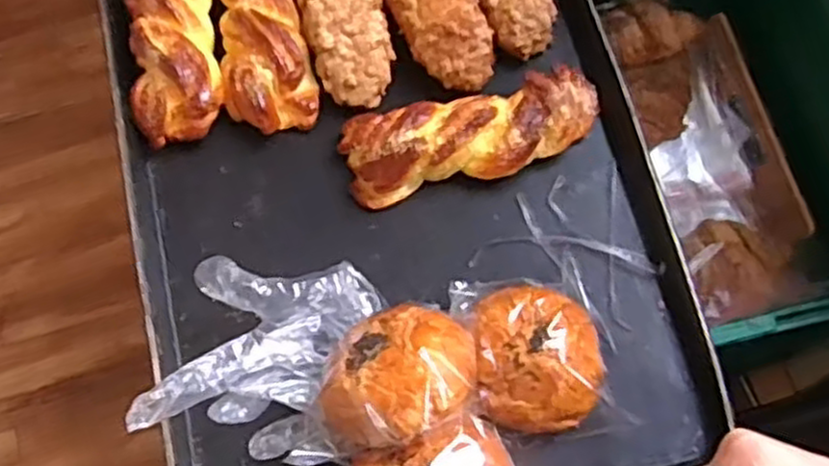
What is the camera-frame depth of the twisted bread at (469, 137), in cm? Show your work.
Opposite edges: (348, 169), (599, 104)
Physical span across the line of sight ≈ 20.7 cm
Span in pixels = √((599 − 348)² + (169 − 104)²) = 259 px
Focal length ≈ 770 px
Depth = focal length × physical span / span in pixels = 770 × 20.7 / 259 = 61.5 cm
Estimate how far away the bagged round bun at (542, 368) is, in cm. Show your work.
Opposite edges: (454, 284), (615, 419)
Physical span across the line of sight ≈ 15.2 cm
Span in pixels = √((615 − 454)² + (419 − 284)²) = 210 px
Depth = focal length × physical span / span in pixels = 770 × 15.2 / 210 = 55.7 cm
